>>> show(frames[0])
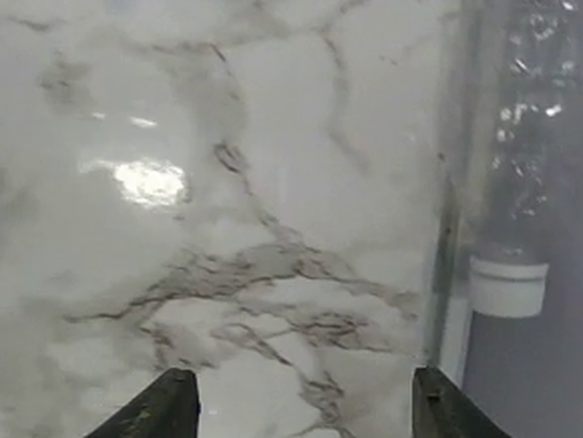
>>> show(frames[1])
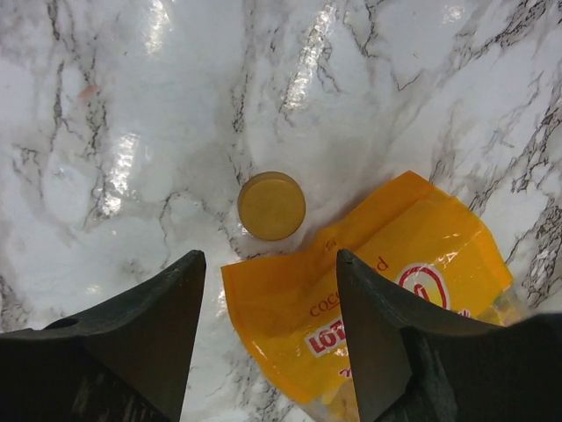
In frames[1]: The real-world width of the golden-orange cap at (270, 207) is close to 39 mm.
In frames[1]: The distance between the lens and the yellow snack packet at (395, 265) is 157 mm.
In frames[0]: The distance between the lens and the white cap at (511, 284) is 311 mm.
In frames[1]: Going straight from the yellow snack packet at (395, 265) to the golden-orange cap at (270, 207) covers 77 mm.
